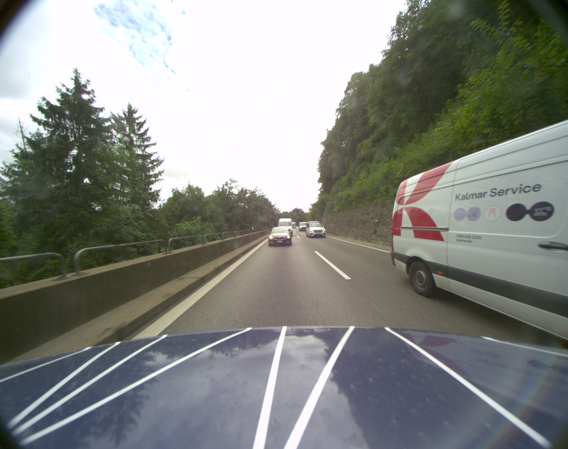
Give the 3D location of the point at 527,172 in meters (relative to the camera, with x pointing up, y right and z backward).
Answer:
(0.79, 3.52, -2.89)

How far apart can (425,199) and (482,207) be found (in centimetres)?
108

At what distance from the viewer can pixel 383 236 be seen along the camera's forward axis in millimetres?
5379

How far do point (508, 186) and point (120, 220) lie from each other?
1458cm

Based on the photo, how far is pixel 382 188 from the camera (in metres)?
14.6

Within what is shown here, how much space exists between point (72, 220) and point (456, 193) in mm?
14907

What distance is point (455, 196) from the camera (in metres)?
3.23

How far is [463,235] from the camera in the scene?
3.29m

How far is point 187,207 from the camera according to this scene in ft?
73.3

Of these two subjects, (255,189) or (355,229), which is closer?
(355,229)

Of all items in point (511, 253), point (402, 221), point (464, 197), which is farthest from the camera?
point (402, 221)

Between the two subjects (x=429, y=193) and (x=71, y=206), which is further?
(x=71, y=206)

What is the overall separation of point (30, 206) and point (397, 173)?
66.8 feet

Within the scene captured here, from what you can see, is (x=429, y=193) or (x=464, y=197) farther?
(x=429, y=193)

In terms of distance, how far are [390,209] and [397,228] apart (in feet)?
2.01

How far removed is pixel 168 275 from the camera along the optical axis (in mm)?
5145

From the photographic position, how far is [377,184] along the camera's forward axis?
1587 centimetres

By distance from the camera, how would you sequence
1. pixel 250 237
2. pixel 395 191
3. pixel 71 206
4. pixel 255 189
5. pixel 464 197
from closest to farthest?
1. pixel 464 197
2. pixel 395 191
3. pixel 71 206
4. pixel 250 237
5. pixel 255 189

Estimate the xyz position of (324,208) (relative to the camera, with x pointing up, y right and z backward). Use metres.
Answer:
(3.60, 7.65, -39.02)

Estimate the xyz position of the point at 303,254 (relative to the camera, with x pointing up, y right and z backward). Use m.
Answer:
(-1.53, 1.00, -11.00)

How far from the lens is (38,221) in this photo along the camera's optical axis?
10.4m

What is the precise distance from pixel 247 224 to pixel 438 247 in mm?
34136

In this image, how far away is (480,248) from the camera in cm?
275
